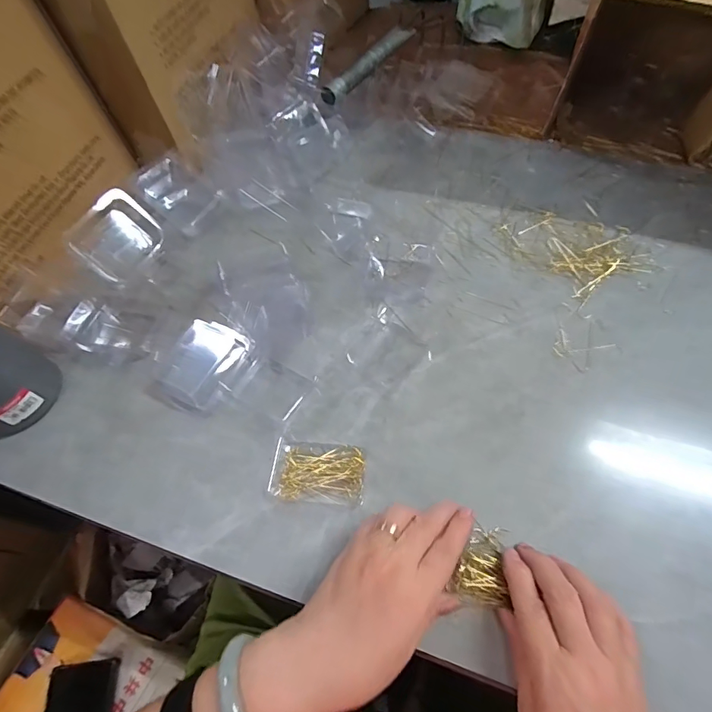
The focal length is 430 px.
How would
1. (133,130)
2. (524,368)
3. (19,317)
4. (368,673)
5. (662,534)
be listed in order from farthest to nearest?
(133,130), (19,317), (524,368), (662,534), (368,673)

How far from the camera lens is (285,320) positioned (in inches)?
17.40

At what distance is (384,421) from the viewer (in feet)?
1.25

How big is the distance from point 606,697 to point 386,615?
0.437 ft

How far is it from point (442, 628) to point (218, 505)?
200 millimetres

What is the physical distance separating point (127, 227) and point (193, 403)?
246 millimetres

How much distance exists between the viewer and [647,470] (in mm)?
335

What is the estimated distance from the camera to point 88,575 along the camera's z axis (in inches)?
23.07

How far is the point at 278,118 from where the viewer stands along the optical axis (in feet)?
1.75

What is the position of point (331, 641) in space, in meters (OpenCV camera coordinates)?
(-0.014, 0.168, 0.247)

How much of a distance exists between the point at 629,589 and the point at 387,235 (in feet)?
1.34

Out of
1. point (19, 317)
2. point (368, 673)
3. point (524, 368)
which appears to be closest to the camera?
point (368, 673)

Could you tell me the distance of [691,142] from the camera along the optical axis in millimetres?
515

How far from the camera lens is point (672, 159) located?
530 mm

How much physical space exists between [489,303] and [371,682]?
1.113ft

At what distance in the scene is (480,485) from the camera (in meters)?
0.34

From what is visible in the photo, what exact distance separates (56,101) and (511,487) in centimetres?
58.5

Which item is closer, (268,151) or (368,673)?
(368,673)

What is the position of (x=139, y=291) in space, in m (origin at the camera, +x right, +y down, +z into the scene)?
(-0.248, -0.073, 0.508)

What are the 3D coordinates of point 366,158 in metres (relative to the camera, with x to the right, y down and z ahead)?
(0.015, -0.256, 0.561)

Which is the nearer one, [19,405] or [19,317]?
[19,405]

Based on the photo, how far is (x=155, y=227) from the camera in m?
0.53

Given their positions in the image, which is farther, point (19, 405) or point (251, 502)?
point (19, 405)
